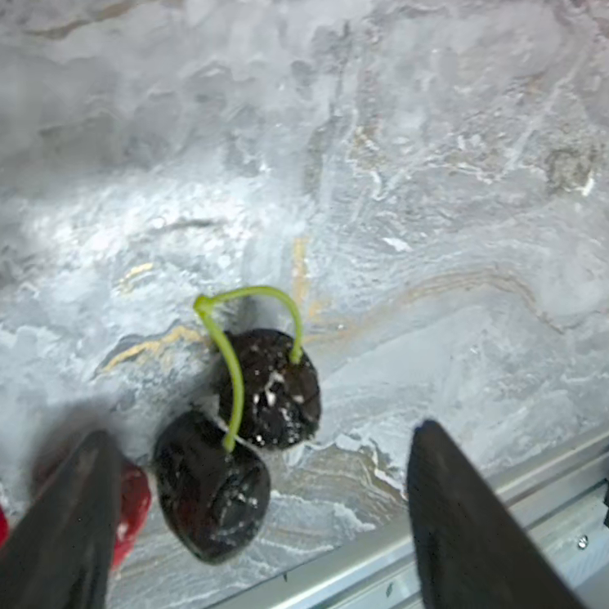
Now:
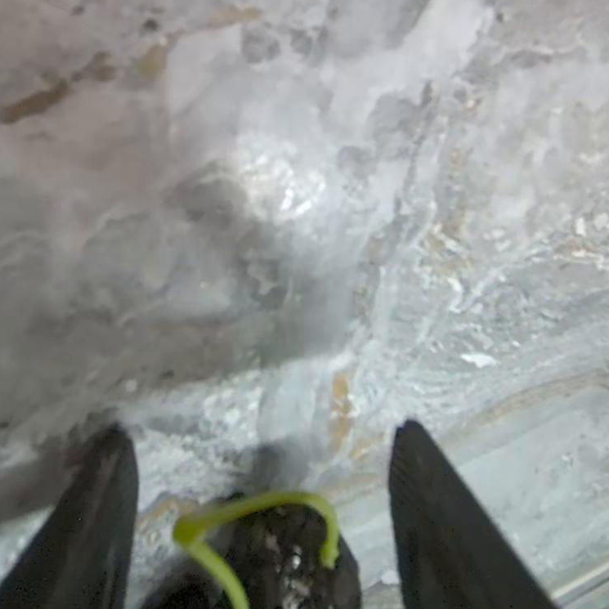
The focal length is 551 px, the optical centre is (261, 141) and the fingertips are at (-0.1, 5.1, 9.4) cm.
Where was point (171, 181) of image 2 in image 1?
[189, 72]
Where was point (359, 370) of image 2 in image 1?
[311, 238]
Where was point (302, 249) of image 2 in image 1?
[270, 133]
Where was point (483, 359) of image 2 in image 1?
[400, 244]
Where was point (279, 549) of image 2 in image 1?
[262, 352]
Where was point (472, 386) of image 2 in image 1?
[394, 267]
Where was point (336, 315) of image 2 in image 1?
[294, 189]
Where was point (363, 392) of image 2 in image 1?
[315, 258]
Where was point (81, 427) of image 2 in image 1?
[124, 252]
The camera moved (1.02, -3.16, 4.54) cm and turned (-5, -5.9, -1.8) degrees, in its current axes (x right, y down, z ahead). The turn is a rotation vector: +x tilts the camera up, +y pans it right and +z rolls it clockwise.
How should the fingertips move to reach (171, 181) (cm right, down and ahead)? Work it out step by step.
Same point in image 1: (189, 72)
Lens distortion: small
With the camera's turn undone = (189, 72) rotated by (5, 5.9, 1.8) degrees = (248, 22)
Shift in y = 22 − 181 = -159 px
Pixels from centre = 22 − 141 = -119 px
Depth = (focal length × move down − pixels from centre × move ahead) / shift = (551 × (-3.16) − (-119) × 4.54) / (-159) = (-1741.16 − (-540.26)) / (-159) = -1200.9 / (-159) = 7.6 cm
Right of the camera = (x − centre x) × depth / focal length = (171 − 261) × 7.6 / 551 = -1.2 cm
Down from the camera = (y − centre y) × depth / focal length = (181 − 141) × 7.6 / 551 = 0.6 cm
Offset = (right, down, depth) − fingertips = (-1.2, 0.6, 7.6) − (-0.1, 5.1, 9.4) = (-1.1, -4.5, -1.8) cm
Would closing now pinch that exact spot? no
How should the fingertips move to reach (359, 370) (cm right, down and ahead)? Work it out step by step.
Same point in image 1: (311, 238)
Lens distortion: small
With the camera's turn undone = (311, 238) rotated by (5, 5.9, 1.8) degrees = (366, 192)
Shift in y = 192 − 370 = -178 px
Pixels from centre = 192 − 141 = 51 px
Depth = (focal length × move down − pixels from centre × move ahead) / shift = (551 × (-3.16) − 51 × 4.54) / (-178) = (-1741.16 − 231.54) / (-178) = -1972.7 / (-178) = 11.1 cm
Right of the camera ≈ 2.0 cm
Down from the camera ≈ 4.3 cm
Offset = (right, down, depth) − fingertips = (2.0, 4.3, 11.1) − (-0.1, 5.1, 9.4) = (2.1, -0.8, 1.7) cm
Would closing now pinch that exact spot? no
